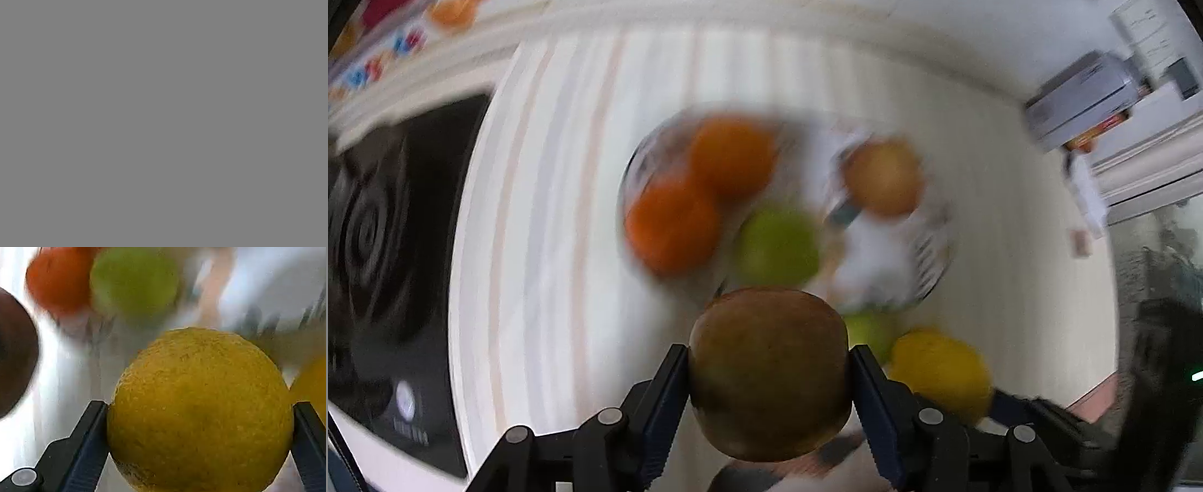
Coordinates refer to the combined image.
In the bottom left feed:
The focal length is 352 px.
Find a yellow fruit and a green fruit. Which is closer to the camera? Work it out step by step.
Yellow fruit: at (200, 420), depth: about 9.4 cm
Green fruit: at (135, 278), depth: about 20.9 cm
Comparison: 9.4 < 20.9
Closer to the camera: yellow fruit
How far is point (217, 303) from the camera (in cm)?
22.9
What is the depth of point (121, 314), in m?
0.222
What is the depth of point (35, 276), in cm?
24.4
